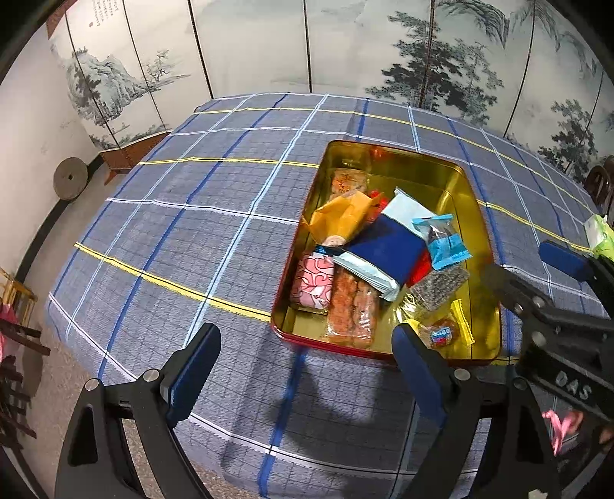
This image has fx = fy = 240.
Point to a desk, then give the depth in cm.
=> x=184, y=238, 25.9 cm
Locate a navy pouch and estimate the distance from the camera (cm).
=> x=388, y=245, 19.3 cm
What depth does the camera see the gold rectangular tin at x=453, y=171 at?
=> 24.1 cm.
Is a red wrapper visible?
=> Yes.
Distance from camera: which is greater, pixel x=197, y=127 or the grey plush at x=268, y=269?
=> No grey plush in view, so I can't say.
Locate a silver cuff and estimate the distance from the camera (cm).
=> The camera can't see the silver cuff from here.
